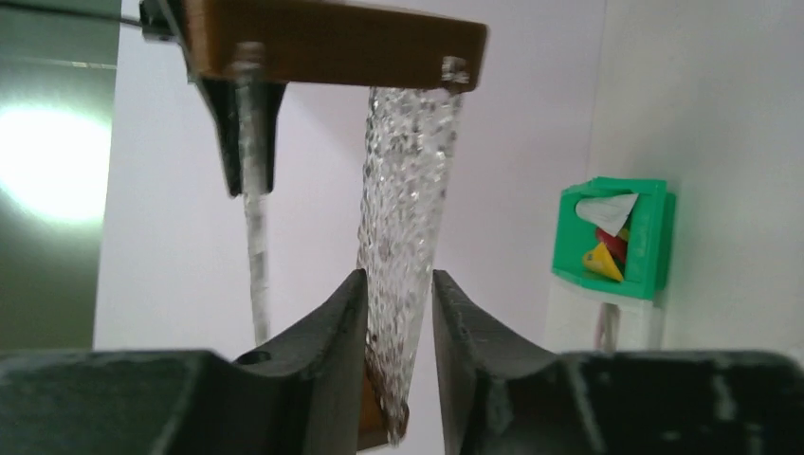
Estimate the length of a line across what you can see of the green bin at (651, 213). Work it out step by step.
Actual span ≈ 12.1 cm
Opposite edges: (607, 292), (620, 179)
Span in the image = √((620 - 607)² + (292 - 179)²) = 114 px
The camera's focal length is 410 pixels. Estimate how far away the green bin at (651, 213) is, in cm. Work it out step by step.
Depth = focal length · actual span / span in the image = 410 · 12.1 / 114 = 43.5 cm
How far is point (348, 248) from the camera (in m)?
0.758
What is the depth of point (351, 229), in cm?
75.6
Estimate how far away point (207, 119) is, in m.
0.748
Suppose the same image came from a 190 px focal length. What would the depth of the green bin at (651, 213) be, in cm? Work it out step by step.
Depth = focal length · actual span / span in the image = 190 · 12.1 / 114 = 20.2 cm
